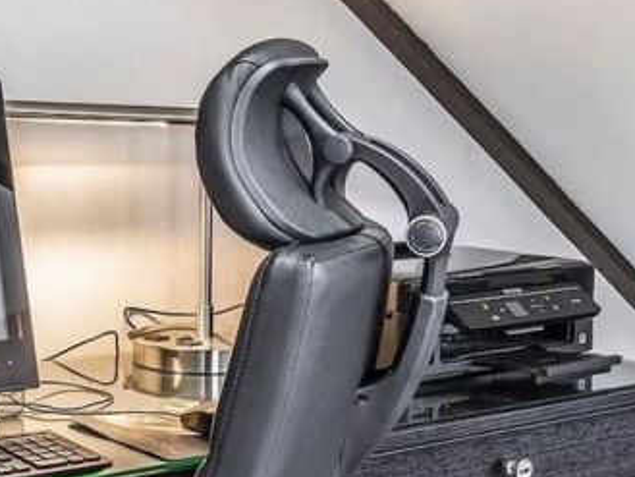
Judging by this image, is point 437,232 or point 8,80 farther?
point 8,80

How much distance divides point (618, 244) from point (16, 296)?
54.8 inches

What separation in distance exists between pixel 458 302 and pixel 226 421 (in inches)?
32.8

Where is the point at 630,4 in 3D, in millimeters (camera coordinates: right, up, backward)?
(459, 345, -2017)

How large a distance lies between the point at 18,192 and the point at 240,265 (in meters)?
0.43

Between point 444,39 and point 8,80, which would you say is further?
point 444,39

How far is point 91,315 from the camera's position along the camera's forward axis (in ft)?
6.55

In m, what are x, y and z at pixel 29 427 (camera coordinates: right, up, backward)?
(-0.34, -0.22, -1.57)

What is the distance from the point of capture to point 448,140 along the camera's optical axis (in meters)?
2.48

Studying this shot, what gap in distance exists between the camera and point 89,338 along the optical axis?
6.51 ft

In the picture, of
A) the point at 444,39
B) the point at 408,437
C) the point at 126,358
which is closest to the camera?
the point at 408,437

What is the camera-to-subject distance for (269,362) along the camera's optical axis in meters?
1.03

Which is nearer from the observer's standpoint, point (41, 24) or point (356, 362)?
point (356, 362)

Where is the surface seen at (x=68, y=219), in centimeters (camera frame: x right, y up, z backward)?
(-36, 3, -195)

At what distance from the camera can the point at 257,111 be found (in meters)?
1.09

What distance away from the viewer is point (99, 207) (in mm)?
1991

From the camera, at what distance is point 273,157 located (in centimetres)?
110

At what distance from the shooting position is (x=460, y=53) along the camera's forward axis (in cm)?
237

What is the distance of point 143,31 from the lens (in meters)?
2.03

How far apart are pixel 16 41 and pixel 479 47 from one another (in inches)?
32.6

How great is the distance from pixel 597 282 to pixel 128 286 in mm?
1058

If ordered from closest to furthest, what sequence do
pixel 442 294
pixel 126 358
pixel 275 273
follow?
1. pixel 275 273
2. pixel 442 294
3. pixel 126 358

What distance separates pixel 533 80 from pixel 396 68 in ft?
0.78
